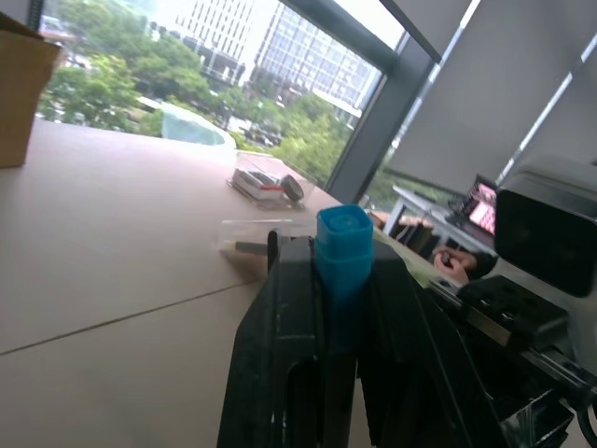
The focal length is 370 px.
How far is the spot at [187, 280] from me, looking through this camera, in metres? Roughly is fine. 0.34 m
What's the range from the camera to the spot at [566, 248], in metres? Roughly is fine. 0.13 m
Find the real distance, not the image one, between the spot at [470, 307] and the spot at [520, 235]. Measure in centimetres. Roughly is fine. 3 cm
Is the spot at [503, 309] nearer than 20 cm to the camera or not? yes
